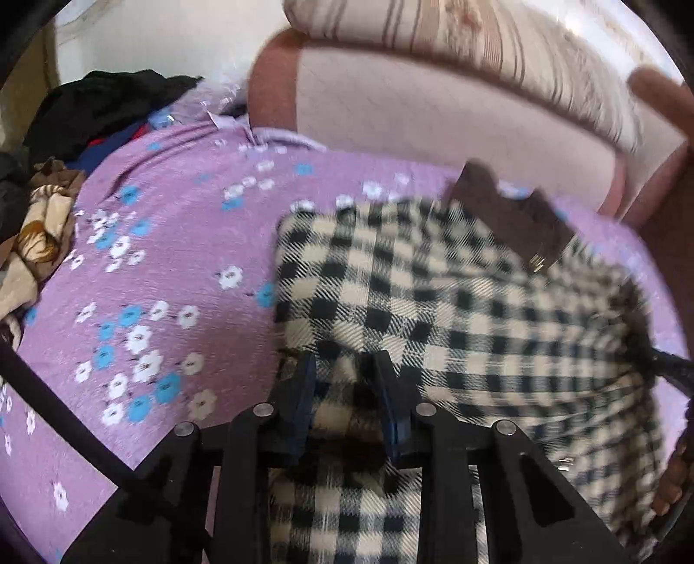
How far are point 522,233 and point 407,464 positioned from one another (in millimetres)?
268

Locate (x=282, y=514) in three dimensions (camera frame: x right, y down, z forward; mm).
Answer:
(-34, 124, 105)

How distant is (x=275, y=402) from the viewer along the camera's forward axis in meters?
0.078

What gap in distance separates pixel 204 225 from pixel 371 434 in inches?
9.26

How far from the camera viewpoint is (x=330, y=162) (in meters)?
0.322

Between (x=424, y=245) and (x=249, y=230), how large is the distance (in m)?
0.159

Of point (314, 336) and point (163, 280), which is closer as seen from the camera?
point (314, 336)

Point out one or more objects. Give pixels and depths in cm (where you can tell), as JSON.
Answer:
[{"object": "brown collar", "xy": [512, 208], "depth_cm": 25.9}, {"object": "black-and-cream checked coat", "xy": [433, 282], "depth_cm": 17.3}, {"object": "purple flowered bedsheet", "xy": [173, 260], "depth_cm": 20.6}, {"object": "striped pillow", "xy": [498, 39]}, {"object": "padded pink headboard", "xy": [412, 113], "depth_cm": 32.0}]

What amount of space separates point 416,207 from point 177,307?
0.743 feet

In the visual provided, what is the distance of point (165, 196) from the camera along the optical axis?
0.254 meters

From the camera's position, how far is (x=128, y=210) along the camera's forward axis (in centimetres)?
23.7

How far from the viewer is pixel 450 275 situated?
18.4cm

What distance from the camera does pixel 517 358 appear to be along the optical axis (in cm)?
14.8

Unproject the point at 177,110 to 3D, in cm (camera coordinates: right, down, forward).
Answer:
(-32.0, -34.1, 34.6)

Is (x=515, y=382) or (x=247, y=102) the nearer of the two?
(x=515, y=382)

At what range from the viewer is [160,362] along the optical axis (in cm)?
15.2

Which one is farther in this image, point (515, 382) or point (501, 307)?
point (501, 307)

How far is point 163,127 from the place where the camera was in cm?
33.1
